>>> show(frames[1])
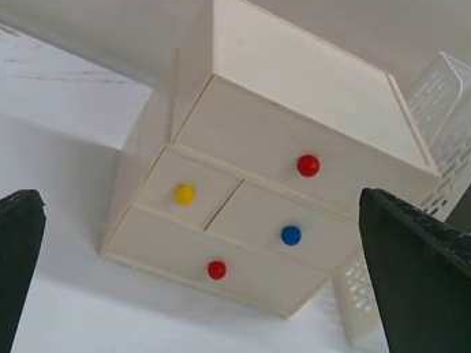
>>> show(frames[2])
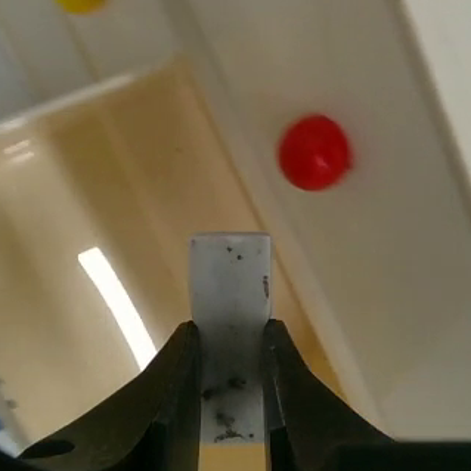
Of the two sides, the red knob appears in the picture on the right.
